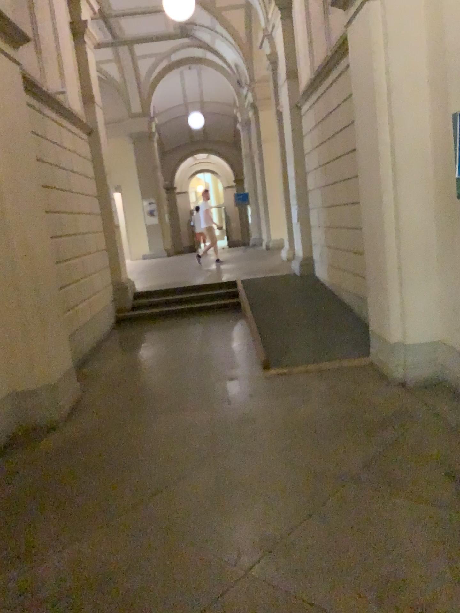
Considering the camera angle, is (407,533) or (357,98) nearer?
(407,533)

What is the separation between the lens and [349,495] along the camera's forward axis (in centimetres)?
259

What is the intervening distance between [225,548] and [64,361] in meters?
2.49

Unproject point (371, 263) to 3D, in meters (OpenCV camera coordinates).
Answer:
(1.13, -0.33, 4.15)

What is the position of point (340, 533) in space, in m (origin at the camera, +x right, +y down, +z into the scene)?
(0.49, 1.03, 2.30)

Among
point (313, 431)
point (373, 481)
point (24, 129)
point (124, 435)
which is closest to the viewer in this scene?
point (373, 481)

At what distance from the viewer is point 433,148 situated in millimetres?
3652

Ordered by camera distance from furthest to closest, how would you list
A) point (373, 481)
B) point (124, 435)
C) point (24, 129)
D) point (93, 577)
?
point (24, 129) > point (124, 435) > point (373, 481) > point (93, 577)

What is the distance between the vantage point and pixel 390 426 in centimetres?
333

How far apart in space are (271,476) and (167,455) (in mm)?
758

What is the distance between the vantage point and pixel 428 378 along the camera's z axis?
4.05m

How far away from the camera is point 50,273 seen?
422 cm

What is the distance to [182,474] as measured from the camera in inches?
119

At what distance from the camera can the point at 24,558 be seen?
2.40m

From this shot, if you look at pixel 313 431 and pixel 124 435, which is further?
pixel 124 435

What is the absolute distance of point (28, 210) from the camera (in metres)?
3.97

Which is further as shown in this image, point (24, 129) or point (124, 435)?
point (24, 129)

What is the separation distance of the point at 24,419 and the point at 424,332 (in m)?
3.16

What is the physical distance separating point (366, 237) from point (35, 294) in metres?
2.65

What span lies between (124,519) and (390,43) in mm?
3556

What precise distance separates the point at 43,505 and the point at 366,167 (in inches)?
126

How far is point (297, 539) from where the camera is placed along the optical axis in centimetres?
231

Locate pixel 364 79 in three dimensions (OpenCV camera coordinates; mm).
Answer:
(1013, -1717, 3908)
